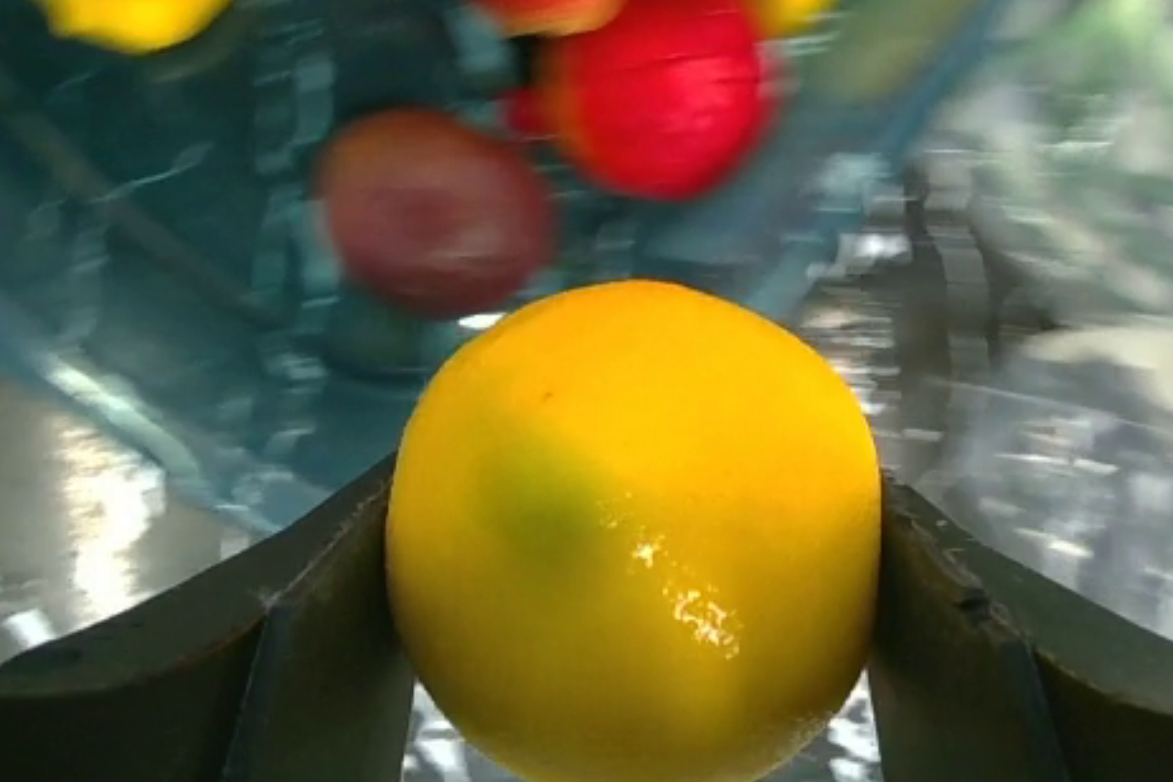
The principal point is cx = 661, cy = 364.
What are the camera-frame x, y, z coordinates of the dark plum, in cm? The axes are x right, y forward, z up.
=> -6.0, 26.4, 4.1
